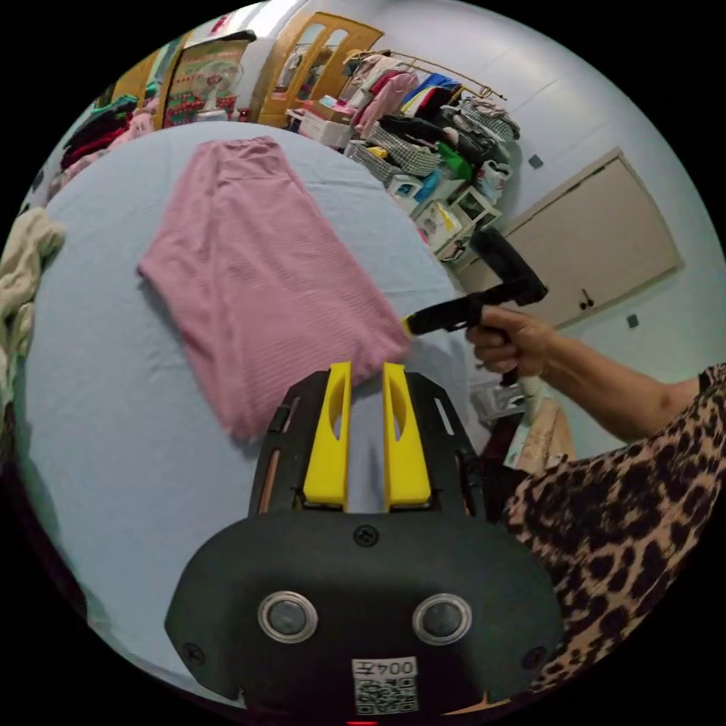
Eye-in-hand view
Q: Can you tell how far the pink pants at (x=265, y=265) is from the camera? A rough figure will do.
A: 0.26 m
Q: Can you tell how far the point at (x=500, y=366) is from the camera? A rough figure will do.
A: 0.24 m
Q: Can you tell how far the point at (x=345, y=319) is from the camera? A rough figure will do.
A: 0.29 m
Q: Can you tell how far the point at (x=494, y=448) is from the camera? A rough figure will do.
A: 1.54 m
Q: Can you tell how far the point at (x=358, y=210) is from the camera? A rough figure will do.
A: 0.40 m
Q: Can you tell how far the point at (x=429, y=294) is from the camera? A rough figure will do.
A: 0.42 m
